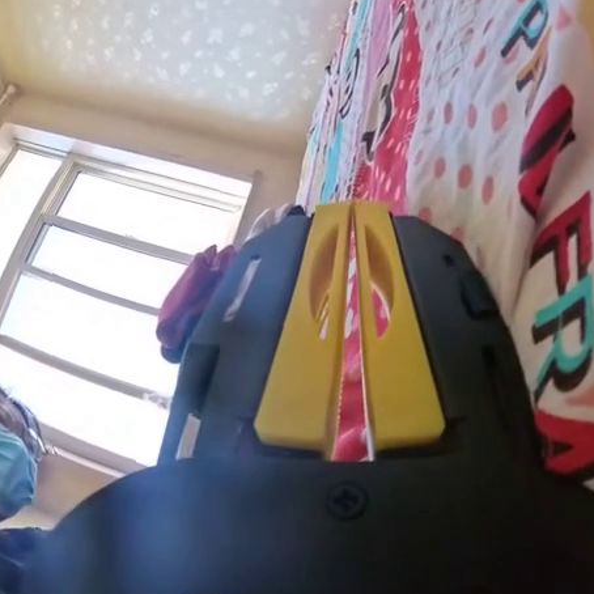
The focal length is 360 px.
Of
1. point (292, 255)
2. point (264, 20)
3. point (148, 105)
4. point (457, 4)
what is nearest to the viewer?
point (292, 255)

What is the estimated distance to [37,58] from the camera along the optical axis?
1.793 m

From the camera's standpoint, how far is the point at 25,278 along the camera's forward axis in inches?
77.65

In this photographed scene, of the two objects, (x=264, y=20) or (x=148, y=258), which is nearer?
(x=264, y=20)

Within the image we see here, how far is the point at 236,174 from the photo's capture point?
6.977 feet

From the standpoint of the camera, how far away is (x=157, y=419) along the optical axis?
1.842 metres

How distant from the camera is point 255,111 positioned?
6.470 feet

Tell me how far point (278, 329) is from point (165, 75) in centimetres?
227.8

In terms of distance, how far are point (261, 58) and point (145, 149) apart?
3.185ft

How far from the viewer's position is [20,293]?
76.41 inches

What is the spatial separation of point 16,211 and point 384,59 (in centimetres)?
268.4

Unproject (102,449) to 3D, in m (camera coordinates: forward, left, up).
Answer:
(1.720, 1.000, -0.813)

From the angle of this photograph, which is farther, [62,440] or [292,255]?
[62,440]

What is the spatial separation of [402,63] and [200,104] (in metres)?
2.089

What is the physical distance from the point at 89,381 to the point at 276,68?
194.4cm

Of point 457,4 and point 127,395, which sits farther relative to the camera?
point 127,395

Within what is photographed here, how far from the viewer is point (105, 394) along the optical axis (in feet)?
6.058

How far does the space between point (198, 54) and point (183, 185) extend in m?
0.847

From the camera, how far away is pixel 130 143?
2.102m

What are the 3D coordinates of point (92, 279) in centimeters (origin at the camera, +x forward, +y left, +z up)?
(203.8, 122.5, 5.9)

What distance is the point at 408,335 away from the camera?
2.99 inches

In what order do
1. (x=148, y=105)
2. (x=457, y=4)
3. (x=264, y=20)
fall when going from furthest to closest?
(x=148, y=105) → (x=264, y=20) → (x=457, y=4)

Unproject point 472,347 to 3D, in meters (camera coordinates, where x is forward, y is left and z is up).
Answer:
(0.071, -0.036, -0.012)
